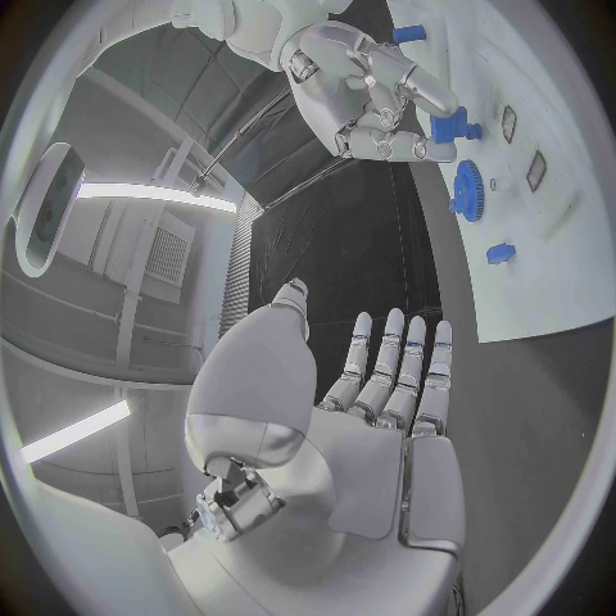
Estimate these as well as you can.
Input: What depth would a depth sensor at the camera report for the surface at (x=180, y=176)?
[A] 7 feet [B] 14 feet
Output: [A]
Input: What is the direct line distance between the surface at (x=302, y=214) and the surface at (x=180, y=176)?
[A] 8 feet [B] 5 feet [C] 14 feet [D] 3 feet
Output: [A]
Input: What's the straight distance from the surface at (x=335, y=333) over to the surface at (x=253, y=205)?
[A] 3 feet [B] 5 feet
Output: [B]
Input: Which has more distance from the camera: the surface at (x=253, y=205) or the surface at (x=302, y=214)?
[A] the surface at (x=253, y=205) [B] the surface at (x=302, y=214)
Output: [A]
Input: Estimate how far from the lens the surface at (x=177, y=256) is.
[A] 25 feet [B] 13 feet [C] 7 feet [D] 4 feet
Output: [C]
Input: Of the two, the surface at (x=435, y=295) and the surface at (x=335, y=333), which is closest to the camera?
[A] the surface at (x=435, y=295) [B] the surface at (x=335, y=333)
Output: [A]
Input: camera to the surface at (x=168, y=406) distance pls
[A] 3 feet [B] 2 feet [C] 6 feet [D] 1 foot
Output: [C]
